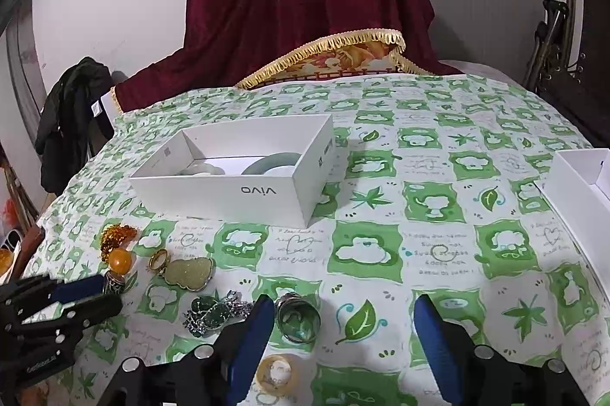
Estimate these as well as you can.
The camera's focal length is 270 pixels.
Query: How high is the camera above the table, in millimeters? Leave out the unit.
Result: 132
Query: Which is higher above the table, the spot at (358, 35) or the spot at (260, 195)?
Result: spot at (358, 35)
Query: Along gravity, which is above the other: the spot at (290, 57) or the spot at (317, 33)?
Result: spot at (317, 33)
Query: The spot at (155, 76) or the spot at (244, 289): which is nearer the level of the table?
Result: spot at (244, 289)
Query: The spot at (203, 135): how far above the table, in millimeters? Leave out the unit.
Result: 30
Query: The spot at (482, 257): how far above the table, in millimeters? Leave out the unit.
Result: 0
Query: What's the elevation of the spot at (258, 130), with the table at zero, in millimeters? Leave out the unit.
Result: 29
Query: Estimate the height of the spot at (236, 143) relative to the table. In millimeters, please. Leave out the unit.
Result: 15
